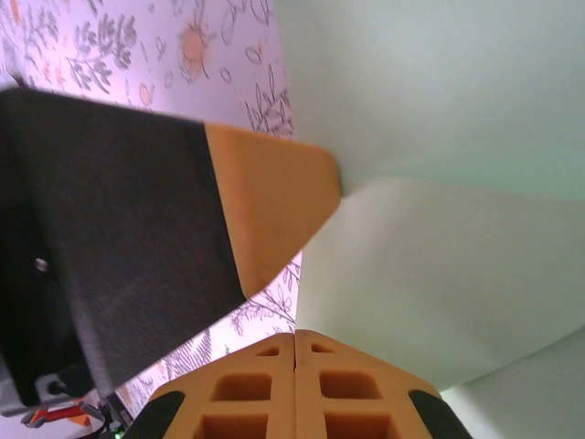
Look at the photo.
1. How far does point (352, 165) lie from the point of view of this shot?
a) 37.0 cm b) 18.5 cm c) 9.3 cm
c)
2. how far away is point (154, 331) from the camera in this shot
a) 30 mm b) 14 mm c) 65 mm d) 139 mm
c)
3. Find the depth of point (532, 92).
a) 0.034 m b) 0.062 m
b)
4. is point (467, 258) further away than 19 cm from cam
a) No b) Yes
a)
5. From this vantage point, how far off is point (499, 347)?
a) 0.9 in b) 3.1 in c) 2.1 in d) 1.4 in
b)
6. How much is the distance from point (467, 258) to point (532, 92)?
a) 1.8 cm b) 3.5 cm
b)
